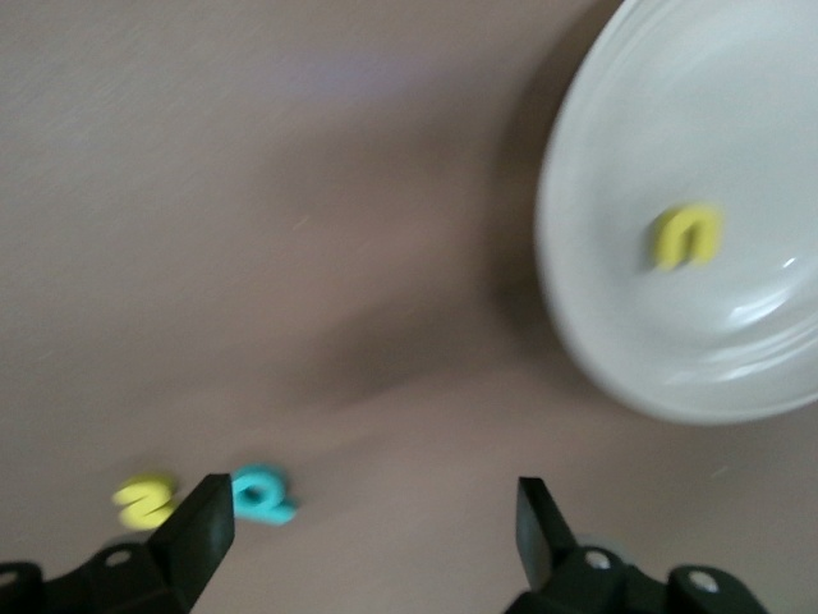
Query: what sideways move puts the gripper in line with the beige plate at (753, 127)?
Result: Estimate: 14.6 cm right.
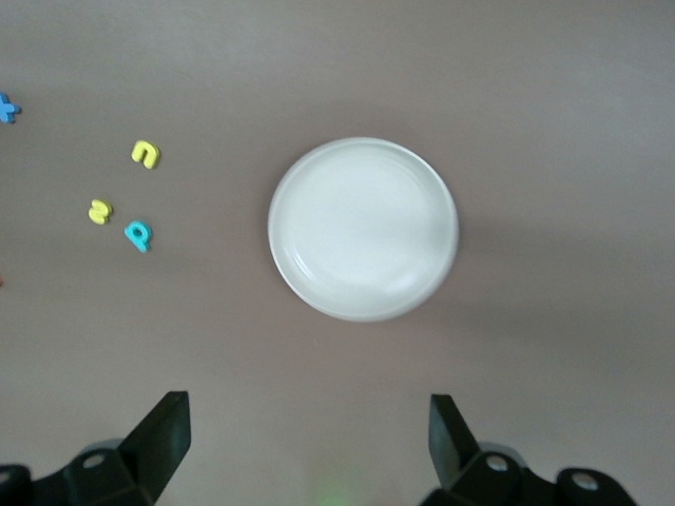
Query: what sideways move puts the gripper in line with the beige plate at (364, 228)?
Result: Estimate: 4.0 cm right.
